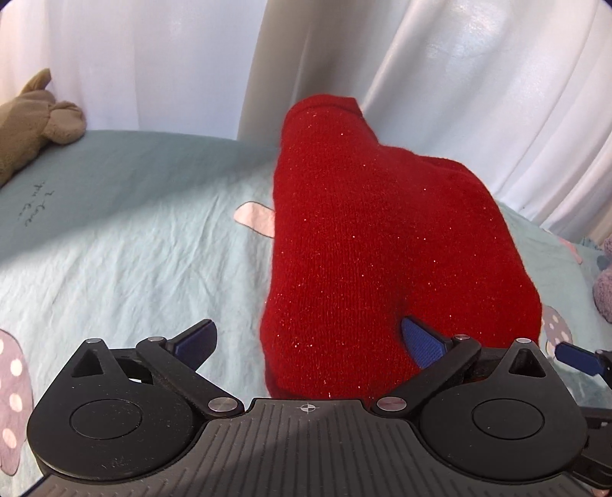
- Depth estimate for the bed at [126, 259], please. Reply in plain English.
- The distance between the lens and the bed at [126, 259] is 219 mm.
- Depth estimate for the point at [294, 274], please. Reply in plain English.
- The distance between the lens and the point at [294, 274] is 158 mm.
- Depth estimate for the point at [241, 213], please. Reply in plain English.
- The distance between the lens and the point at [241, 213] is 285 mm.
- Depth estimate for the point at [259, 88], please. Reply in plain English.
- The distance between the lens and the point at [259, 88] is 336 mm.
